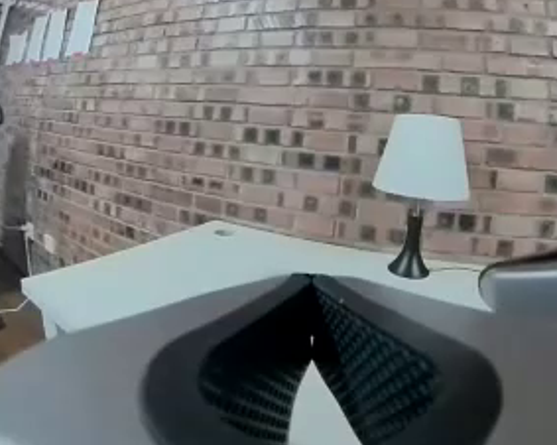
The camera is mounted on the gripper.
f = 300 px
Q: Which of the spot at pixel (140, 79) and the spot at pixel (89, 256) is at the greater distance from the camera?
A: the spot at pixel (89, 256)
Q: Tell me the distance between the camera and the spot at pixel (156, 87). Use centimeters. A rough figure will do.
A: roughly 98 centimetres
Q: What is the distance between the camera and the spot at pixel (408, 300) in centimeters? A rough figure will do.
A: roughly 9 centimetres
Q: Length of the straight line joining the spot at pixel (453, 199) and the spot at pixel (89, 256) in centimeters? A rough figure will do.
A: roughly 143 centimetres
